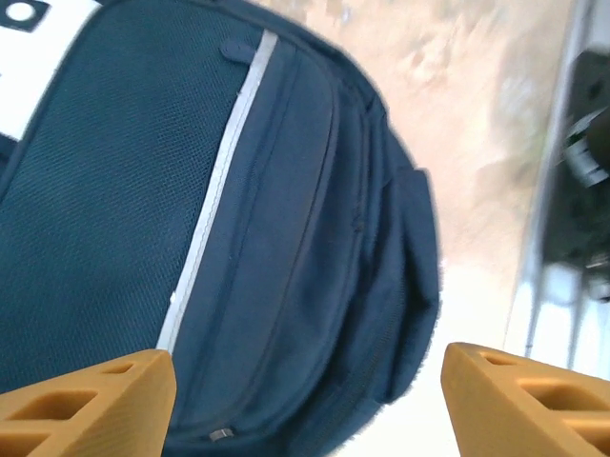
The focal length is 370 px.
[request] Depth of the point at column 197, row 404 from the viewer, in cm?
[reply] About 17.0 centimetres.
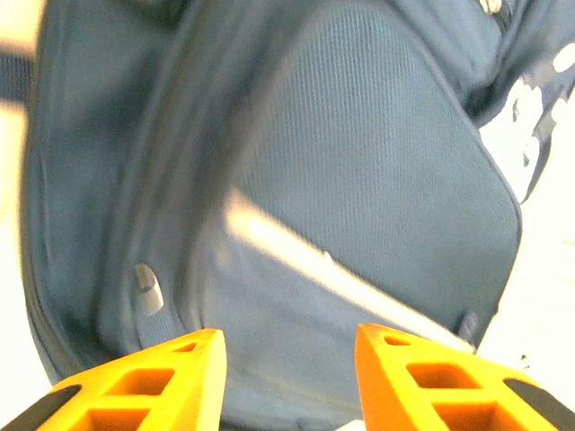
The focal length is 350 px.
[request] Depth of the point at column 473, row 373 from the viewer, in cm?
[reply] About 6.5 centimetres.
